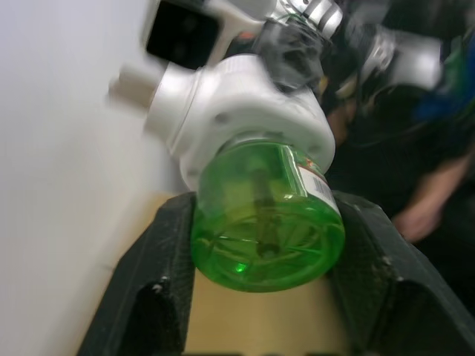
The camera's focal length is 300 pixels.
What's the z-distance of the translucent green bottle from the camera in centimeters?
=> 7.5 centimeters
The translucent green bottle — how wide is it in reality in centimeters?
=> 3.7 centimeters
